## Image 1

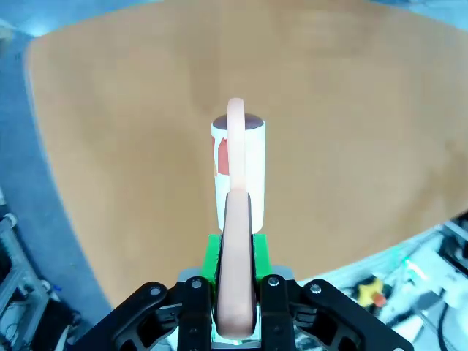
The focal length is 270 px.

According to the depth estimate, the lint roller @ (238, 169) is 163 millimeters from the camera.
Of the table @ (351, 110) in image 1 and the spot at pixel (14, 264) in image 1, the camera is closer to the table @ (351, 110) in image 1.
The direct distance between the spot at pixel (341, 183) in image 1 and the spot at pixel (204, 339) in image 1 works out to 487 millimeters.
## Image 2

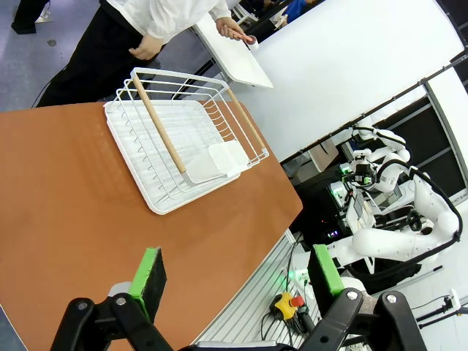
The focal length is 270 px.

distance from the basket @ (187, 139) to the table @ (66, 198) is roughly 421 millimeters
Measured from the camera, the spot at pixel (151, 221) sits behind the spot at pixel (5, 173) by 217 millimeters.
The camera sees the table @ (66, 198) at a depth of 432 millimeters.
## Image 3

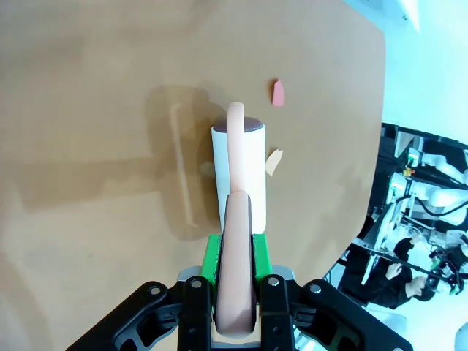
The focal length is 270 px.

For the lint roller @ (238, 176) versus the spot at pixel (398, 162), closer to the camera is the lint roller @ (238, 176).
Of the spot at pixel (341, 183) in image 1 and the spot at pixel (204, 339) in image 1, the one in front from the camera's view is the spot at pixel (204, 339) in image 1.
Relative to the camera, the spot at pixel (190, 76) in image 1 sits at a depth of 390 millimeters.
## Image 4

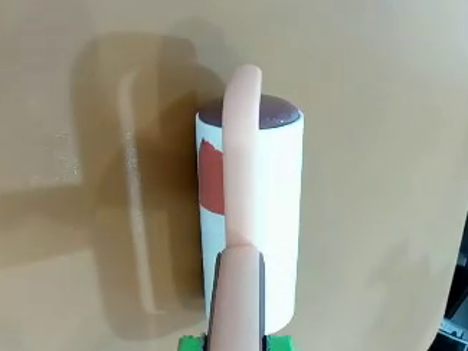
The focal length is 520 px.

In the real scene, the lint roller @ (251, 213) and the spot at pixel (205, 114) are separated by 49 millimeters, point to point.
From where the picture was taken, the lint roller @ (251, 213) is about 174 millimeters away.
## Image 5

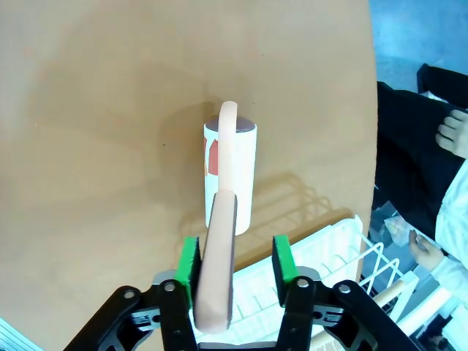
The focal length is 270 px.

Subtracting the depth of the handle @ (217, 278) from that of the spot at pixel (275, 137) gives 149 millimeters.
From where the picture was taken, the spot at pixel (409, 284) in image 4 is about 522 millimeters away.
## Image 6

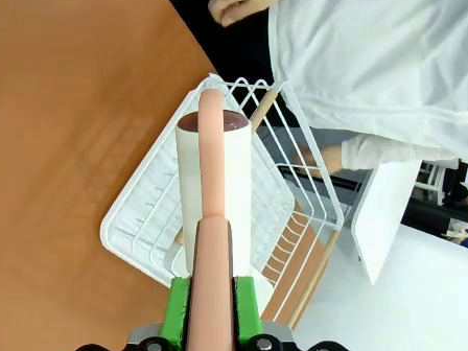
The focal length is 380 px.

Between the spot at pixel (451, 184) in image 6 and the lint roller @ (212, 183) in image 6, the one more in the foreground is the lint roller @ (212, 183) in image 6.
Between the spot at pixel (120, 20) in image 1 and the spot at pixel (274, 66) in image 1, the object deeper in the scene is the spot at pixel (274, 66) in image 1.
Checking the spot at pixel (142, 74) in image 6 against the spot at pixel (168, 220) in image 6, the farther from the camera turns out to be the spot at pixel (168, 220) in image 6.
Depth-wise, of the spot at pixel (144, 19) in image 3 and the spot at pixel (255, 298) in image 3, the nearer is the spot at pixel (255, 298) in image 3.
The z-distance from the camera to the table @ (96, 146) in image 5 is 205 millimeters.
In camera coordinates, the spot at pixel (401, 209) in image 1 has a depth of 574 millimeters.
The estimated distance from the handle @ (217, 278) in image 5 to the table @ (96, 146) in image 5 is 161 millimeters.
